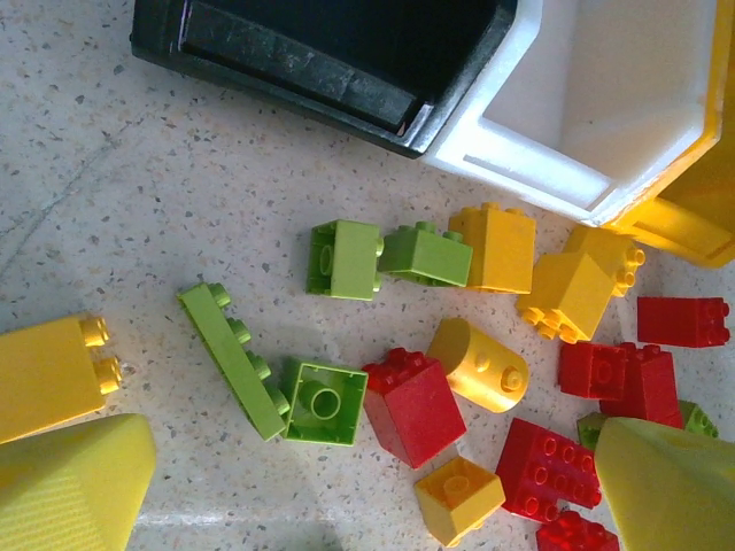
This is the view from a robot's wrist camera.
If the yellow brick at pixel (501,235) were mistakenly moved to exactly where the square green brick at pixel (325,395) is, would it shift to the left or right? Left
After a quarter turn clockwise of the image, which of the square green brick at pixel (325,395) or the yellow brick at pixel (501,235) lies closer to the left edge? The square green brick
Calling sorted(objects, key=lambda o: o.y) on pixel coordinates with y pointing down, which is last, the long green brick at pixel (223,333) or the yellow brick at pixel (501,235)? The long green brick
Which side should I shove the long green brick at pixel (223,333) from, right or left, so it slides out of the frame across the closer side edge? Right
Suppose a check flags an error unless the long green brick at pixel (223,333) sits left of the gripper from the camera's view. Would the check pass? Yes
